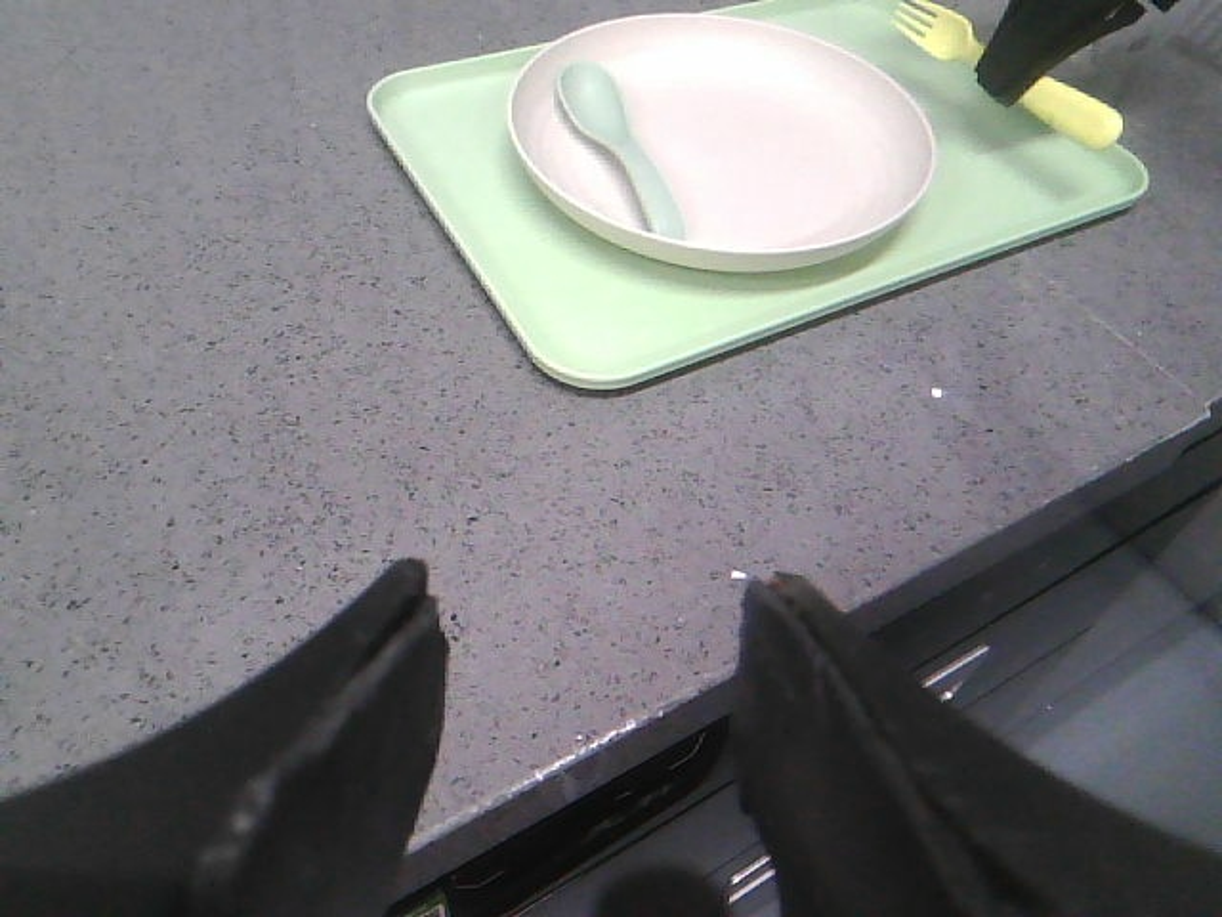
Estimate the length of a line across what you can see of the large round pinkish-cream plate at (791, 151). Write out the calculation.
True size ≈ 21.6 cm
Edges: (510, 101), (927, 184)
Size in pixels = √((927 − 510)² + (184 − 101)²) = 425 px
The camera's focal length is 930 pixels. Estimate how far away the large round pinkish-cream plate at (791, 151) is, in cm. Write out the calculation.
Distance = focal length × true size ÷ size in pixels = 930 × 21.6 ÷ 425 = 47.3 cm
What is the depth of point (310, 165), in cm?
49.1
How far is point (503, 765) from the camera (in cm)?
29.2
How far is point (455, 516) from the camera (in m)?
0.35
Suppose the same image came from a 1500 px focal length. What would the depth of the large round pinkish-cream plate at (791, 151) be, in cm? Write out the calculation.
Distance = focal length × true size ÷ size in pixels = 1500 × 21.6 ÷ 425 = 76.2 cm
